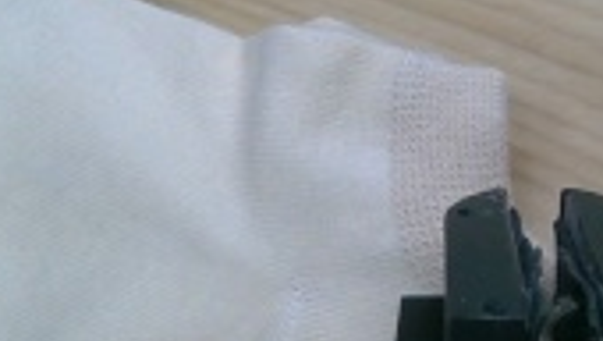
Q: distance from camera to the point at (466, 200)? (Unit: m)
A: 0.091 m
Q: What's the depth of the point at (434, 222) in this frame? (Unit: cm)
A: 9.7 cm
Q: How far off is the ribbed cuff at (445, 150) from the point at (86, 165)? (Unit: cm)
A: 5.7 cm
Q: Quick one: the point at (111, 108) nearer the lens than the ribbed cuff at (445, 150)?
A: no
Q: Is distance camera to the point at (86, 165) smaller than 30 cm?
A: yes
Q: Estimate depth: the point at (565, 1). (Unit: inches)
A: 5.8 in
